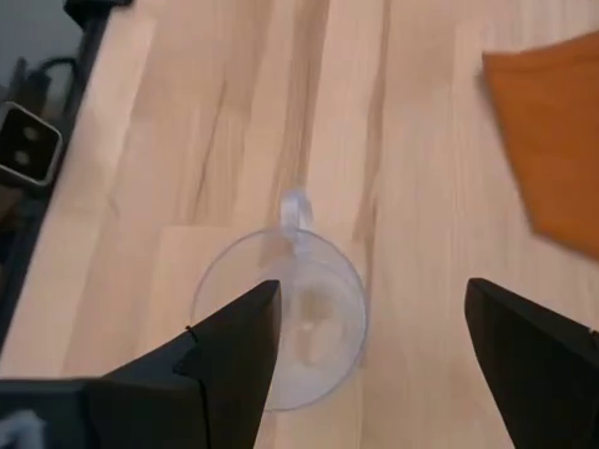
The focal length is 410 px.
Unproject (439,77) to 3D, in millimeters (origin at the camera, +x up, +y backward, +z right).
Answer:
(102, -272, 98)

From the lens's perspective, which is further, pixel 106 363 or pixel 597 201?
pixel 106 363

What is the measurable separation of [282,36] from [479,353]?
0.927 feet

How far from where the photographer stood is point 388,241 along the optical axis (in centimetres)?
24.5

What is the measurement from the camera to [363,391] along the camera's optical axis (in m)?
0.224

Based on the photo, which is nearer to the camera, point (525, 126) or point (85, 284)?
point (525, 126)

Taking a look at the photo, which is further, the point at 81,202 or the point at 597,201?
the point at 81,202

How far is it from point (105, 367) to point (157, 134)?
0.162 metres

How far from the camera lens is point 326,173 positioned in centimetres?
26.7

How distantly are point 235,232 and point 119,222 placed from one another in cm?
8.5

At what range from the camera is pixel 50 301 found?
0.281 metres

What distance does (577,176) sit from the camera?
0.227m

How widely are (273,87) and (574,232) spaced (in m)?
0.219

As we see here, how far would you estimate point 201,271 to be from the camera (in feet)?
0.870

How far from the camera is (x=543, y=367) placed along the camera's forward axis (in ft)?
0.225

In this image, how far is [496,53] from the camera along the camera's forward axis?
0.262 m

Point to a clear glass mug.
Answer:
[288,318]

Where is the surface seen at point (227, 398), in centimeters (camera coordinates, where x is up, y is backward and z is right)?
(-2.9, -6.9, -1.2)
